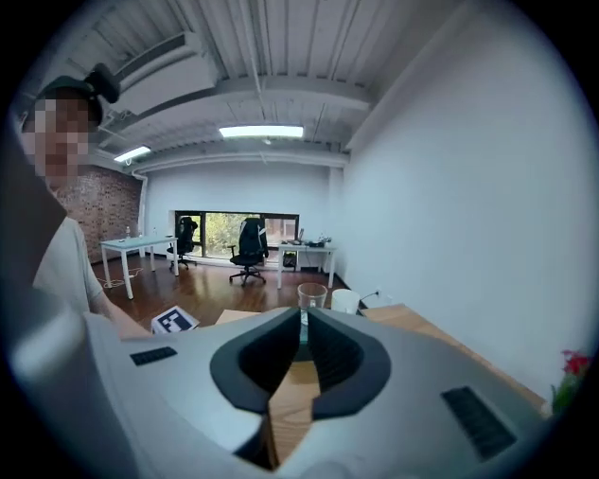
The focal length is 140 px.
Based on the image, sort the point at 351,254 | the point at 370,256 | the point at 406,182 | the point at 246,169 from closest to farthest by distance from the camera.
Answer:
1. the point at 406,182
2. the point at 370,256
3. the point at 351,254
4. the point at 246,169

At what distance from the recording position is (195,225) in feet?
10.11

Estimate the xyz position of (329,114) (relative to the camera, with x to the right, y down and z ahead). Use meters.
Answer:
(0.499, -2.064, 1.866)

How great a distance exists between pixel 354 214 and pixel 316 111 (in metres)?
1.83

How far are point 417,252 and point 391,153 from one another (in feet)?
3.55

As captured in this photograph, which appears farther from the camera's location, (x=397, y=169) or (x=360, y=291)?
(x=360, y=291)

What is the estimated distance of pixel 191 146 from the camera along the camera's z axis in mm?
2501

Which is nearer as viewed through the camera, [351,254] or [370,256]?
[370,256]

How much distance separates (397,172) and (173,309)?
180.0 centimetres

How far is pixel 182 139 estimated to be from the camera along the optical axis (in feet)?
7.49

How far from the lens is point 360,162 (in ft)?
6.62

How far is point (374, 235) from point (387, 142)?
3.714 feet

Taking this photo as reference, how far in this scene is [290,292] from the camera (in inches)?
89.54

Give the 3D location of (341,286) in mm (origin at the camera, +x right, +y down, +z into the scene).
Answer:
(778, 879, 2544)

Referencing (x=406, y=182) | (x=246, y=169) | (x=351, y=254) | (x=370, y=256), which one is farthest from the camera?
(x=246, y=169)

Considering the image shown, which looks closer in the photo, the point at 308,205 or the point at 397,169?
the point at 397,169

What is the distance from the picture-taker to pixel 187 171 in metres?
3.03

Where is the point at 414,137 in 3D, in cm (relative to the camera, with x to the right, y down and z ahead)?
(102.8, -90.3, 89.3)

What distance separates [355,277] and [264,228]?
6.306 ft

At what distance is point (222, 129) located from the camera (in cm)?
154.5

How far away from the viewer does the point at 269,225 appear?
3.52 m

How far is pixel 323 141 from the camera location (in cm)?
272.4

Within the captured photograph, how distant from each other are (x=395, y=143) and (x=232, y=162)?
3.35m
